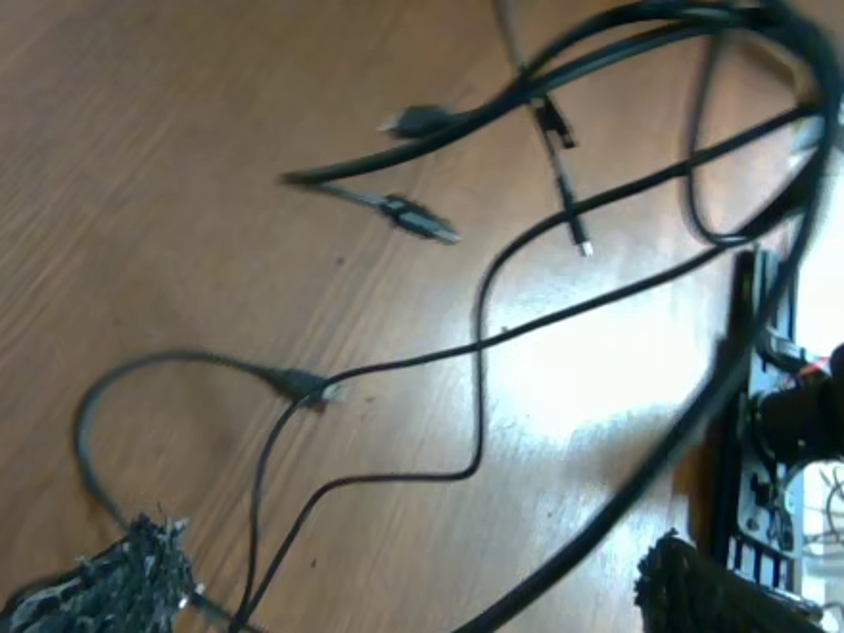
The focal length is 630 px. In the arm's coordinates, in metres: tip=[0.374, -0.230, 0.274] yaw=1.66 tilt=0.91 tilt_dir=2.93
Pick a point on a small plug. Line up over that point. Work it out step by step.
Small plug: pixel (411, 217)
Where the gripper would land: (230, 592)
Gap right in the picture ≈ 0.100 m
Gap up in the picture ≈ 0.268 m
Picture right, in the arm's axes = (cos(yaw), sin(yaw)) = (cos(1.66), sin(1.66)) = (-0.089, 0.996)
Picture up, in the arm's axes = (-sin(yaw), cos(yaw)) = (-0.996, -0.089)
Move = gap right · picture right + gap up · picture up = 0.100 · (-0.089, 0.996) + 0.268 · (-0.996, -0.089) = (-0.276, 0.076) m
New position = tip + move = (0.374, -0.230) + (-0.276, 0.076) = (0.098, -0.154) m
Length of the move = √((-0.276)² + 0.076²) = 0.286 m
Already lined up (within 0.02 m)? 0.286 ≥ 0.02, so no
